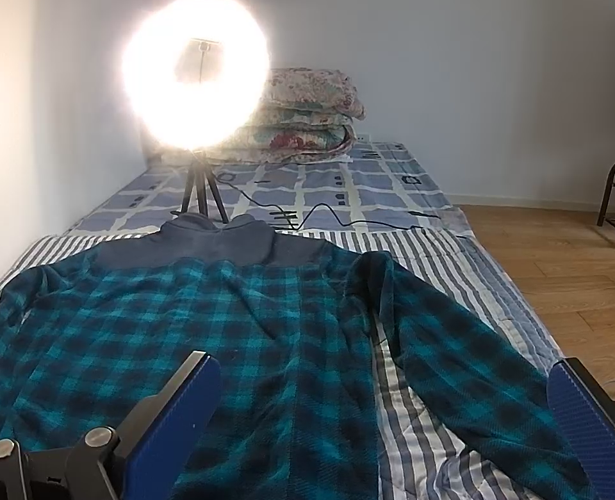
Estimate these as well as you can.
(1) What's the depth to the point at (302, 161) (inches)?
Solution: 50.8 inches
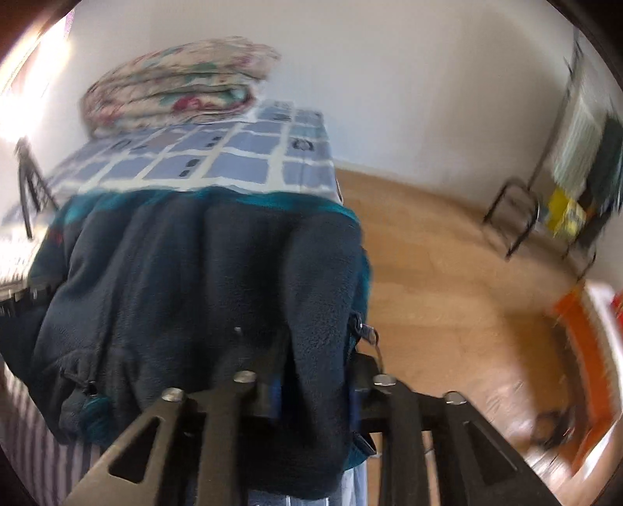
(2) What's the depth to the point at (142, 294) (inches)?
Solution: 4.4 inches
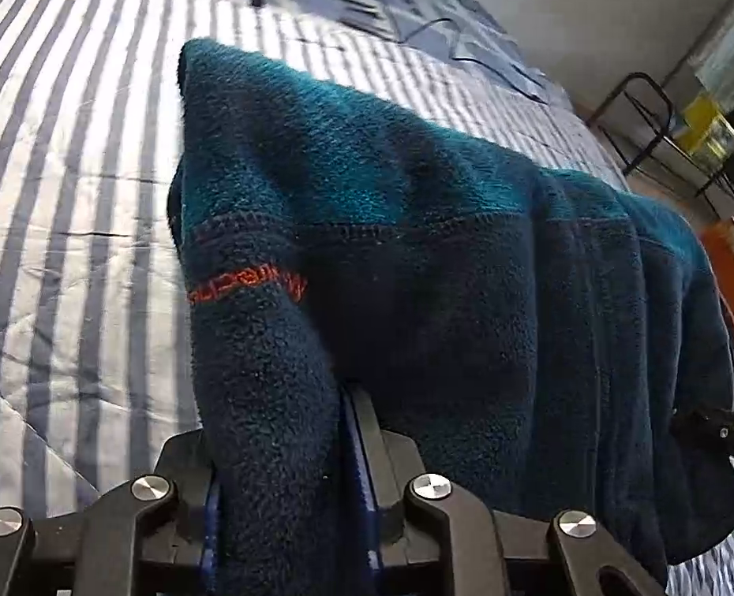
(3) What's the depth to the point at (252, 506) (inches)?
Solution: 3.3 inches
